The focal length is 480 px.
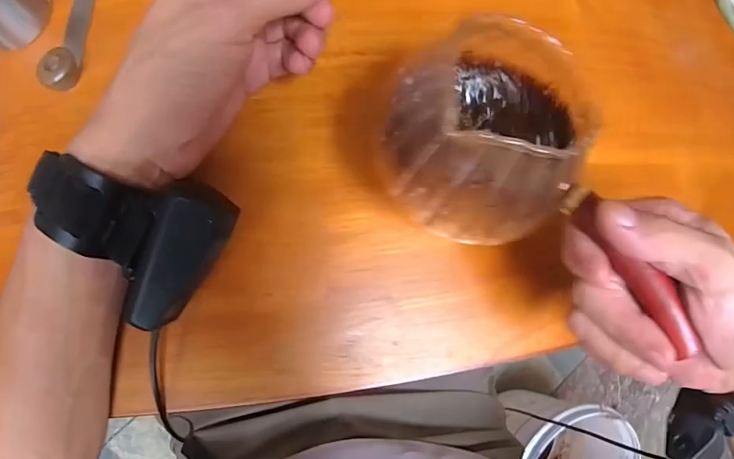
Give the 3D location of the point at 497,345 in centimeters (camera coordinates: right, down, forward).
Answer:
(7.8, 6.8, 27.1)

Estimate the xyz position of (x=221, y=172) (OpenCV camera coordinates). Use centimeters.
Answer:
(-7.9, -3.2, 25.3)

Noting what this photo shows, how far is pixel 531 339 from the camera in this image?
278 mm

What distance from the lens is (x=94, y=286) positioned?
0.191m

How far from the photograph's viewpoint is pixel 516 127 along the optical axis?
9.57 inches

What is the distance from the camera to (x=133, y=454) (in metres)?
0.873

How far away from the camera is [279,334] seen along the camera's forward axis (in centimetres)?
25.0

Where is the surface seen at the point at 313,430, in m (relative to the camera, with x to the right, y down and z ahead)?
(-0.053, 0.198, 0.444)

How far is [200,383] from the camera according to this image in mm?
237

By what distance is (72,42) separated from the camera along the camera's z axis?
0.238m

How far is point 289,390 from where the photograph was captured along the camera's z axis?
24.6 cm

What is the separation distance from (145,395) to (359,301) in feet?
0.424

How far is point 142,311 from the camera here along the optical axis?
0.652 feet
